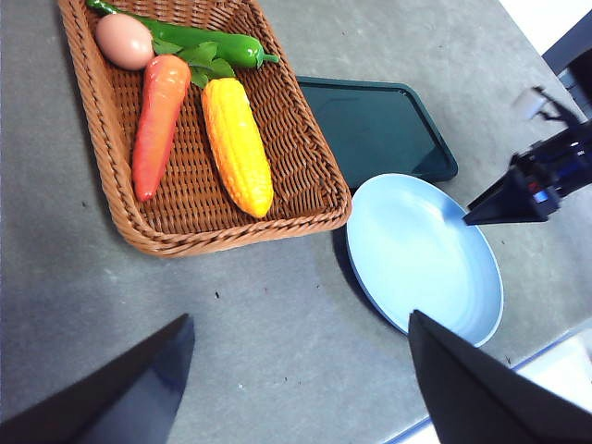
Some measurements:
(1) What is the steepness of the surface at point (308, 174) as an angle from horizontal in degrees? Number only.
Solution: 63
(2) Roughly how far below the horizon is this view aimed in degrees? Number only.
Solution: 50
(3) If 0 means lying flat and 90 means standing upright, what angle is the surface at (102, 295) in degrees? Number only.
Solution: 0
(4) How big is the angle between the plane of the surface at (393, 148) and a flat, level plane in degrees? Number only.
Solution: 1
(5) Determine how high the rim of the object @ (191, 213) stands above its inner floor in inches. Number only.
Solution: 2.1
